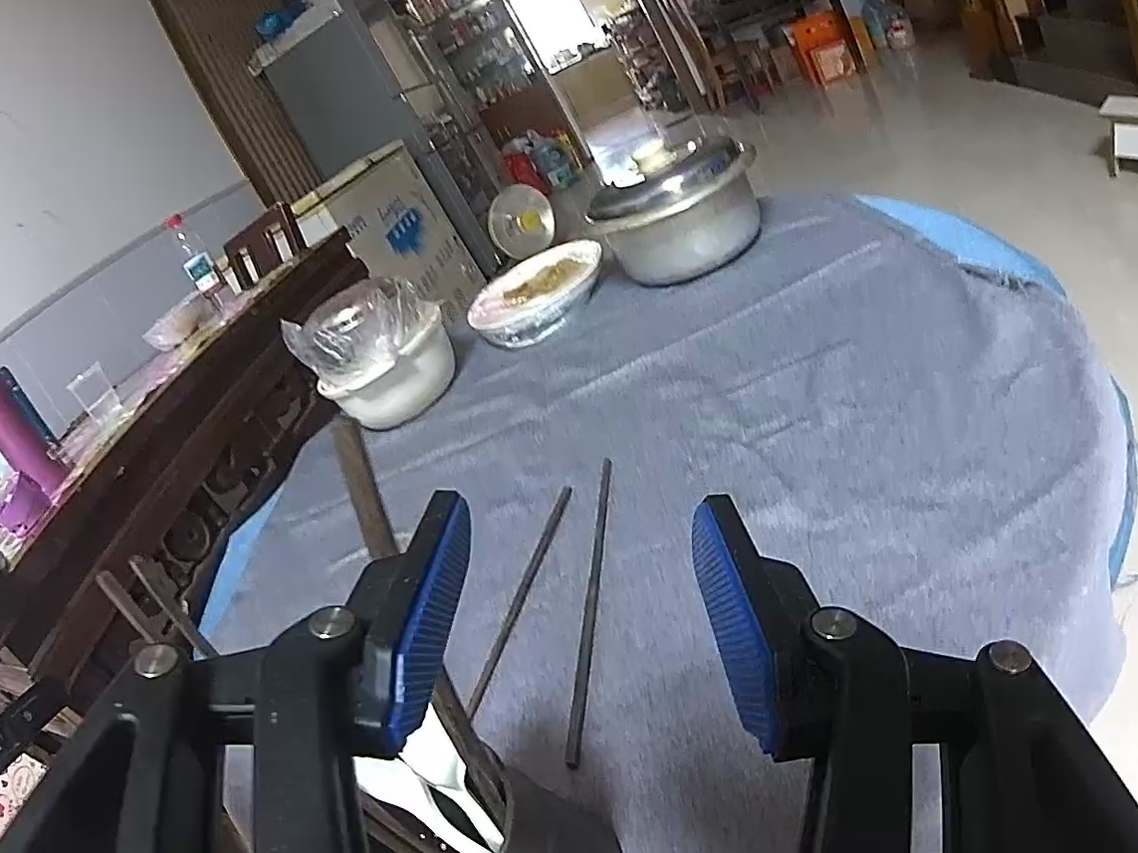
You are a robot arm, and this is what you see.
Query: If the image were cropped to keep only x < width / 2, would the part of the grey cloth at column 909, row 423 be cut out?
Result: Yes.
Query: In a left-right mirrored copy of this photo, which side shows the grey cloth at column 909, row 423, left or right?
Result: Left.
